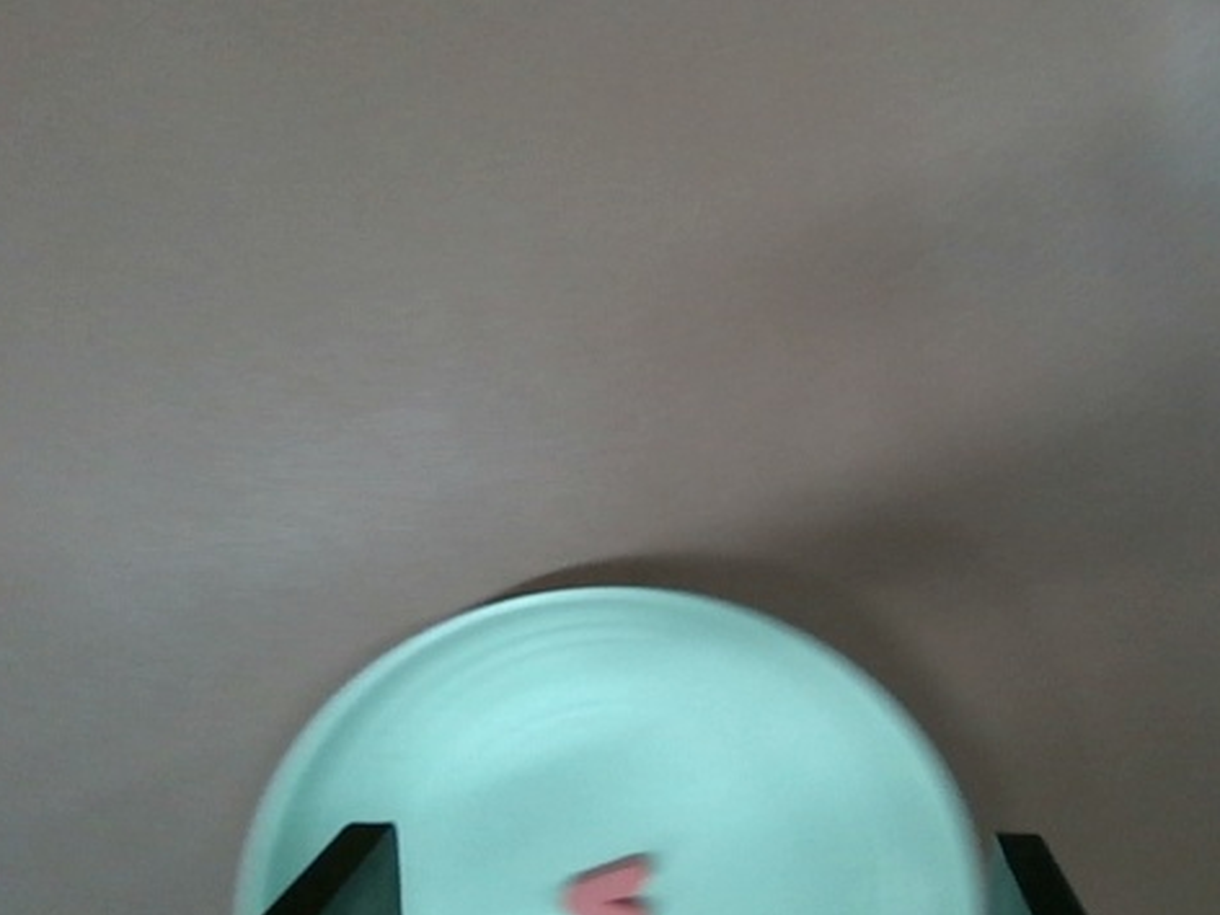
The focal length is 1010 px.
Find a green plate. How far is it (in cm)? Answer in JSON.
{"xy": [691, 890], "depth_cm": 29.3}
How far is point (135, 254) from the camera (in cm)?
27.0
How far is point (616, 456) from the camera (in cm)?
28.1
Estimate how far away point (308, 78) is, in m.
0.266
